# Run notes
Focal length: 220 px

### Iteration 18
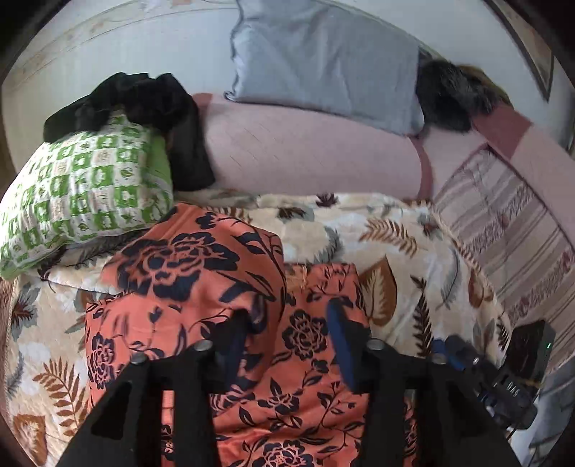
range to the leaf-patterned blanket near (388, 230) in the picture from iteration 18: 522 millimeters

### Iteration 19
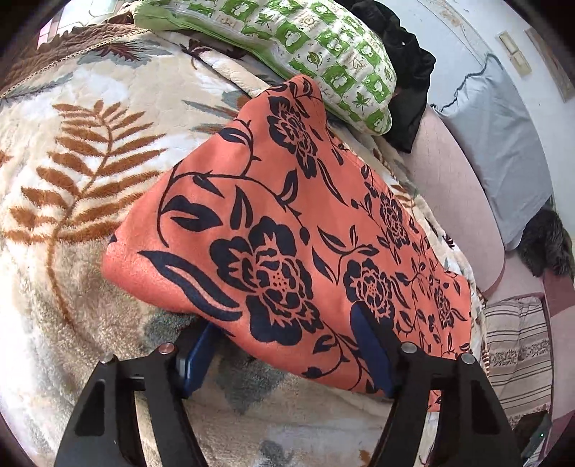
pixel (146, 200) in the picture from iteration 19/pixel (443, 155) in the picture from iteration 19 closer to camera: Pixel (146, 200) in the picture from iteration 19
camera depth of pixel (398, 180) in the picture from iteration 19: 423 millimeters
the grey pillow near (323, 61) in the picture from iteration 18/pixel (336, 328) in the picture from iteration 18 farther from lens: The grey pillow near (323, 61) in the picture from iteration 18
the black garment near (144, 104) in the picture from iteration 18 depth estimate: 326 millimeters
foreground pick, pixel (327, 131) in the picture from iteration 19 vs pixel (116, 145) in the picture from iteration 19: Pixel (116, 145) in the picture from iteration 19
